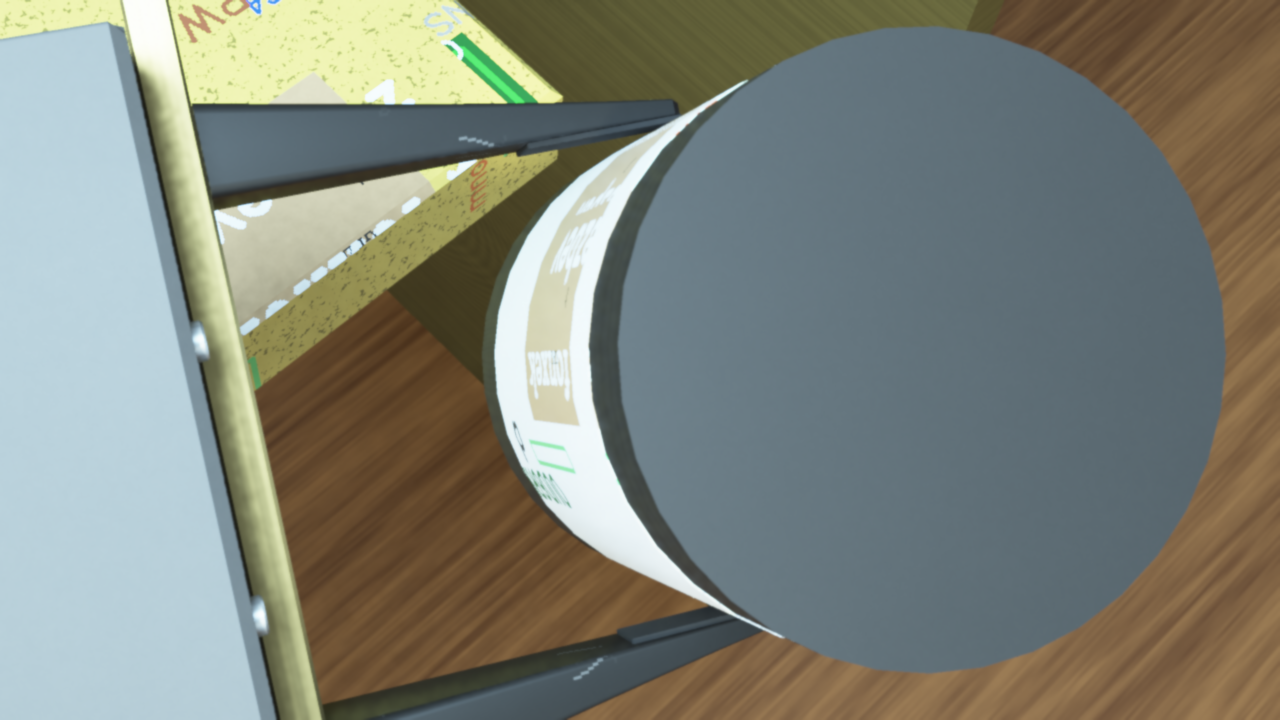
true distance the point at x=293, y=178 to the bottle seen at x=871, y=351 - 3 inches
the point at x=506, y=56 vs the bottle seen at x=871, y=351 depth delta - 9 inches
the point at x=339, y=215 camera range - 16 inches
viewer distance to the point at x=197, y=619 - 8 inches
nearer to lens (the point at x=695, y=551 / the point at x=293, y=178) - The point at x=695, y=551
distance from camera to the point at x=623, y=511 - 8 inches
